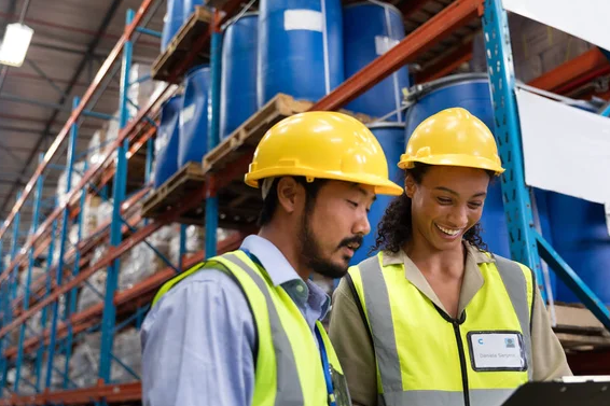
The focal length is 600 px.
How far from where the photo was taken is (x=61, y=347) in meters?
12.5

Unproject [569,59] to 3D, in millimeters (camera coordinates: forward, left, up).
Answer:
(3661, -1610, 872)

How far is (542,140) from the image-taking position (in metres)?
2.64

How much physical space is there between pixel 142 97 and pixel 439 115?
23.7ft

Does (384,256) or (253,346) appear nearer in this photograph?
(253,346)

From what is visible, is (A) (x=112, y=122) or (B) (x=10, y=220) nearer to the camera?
(A) (x=112, y=122)

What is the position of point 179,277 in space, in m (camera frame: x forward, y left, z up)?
(1.19, 0.25, -0.15)

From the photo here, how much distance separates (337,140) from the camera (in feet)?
4.97

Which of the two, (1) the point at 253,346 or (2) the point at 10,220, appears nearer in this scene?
(1) the point at 253,346

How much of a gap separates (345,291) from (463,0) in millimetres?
1774

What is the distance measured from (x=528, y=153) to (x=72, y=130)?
34.6 feet

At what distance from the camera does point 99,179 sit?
10.3 metres

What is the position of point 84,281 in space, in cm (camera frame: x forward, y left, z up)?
(994, 365, -130)

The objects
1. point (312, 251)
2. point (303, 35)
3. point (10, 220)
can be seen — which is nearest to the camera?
point (312, 251)

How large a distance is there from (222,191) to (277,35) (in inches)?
78.9

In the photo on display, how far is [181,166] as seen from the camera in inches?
222

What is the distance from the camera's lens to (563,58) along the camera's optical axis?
3.71 m

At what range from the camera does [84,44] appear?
44.8 ft

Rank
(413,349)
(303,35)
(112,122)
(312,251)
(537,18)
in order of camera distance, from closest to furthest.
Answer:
(312,251) → (413,349) → (537,18) → (303,35) → (112,122)

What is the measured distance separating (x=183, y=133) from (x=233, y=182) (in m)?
0.73

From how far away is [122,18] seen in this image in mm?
12808

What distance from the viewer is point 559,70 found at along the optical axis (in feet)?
11.9

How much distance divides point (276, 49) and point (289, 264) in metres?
2.94
